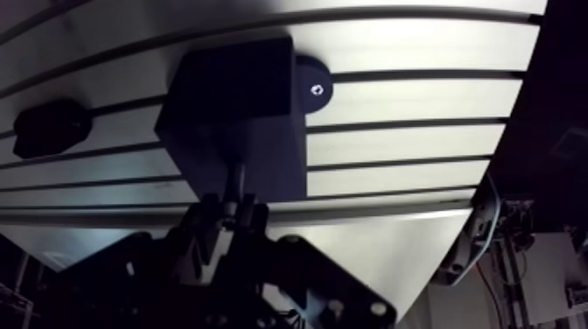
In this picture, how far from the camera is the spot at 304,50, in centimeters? Roughly 20.8 cm from the viewpoint.
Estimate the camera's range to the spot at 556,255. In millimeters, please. The depth is 2233 mm.
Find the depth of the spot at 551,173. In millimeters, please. It's 1817 mm away.
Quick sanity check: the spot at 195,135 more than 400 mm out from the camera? no
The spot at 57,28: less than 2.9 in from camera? no
